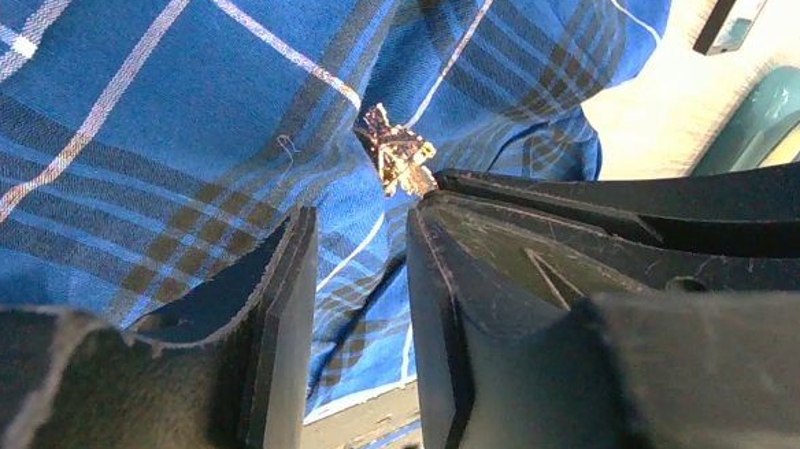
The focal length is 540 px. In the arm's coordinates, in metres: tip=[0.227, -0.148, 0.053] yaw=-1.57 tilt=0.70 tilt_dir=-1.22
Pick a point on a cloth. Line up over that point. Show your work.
Cloth: pixel (139, 65)
Where the gripper would land: (314, 174)
Error right in the picture ≈ -0.038 m
Error up in the picture ≈ 0.046 m
Picture right, in the arm's axes = (cos(yaw), sin(yaw)) = (cos(-1.57), sin(-1.57)) = (0.001, -1.000)
Picture up, in the arm's axes = (-sin(yaw), cos(yaw)) = (1.000, 0.001)
Move = error right × picture right + error up × picture up = -0.038 × (0.001, -1.000) + 0.046 × (1.000, 0.001) = (0.046, 0.038) m
New position = tip + move = (0.227, -0.148) + (0.046, 0.038) = (0.273, -0.110) m
Distance to move = √(0.046² + 0.038²) = 0.060 m
Lined up already (within 0.02 m)? 0.060 ≥ 0.02, so no
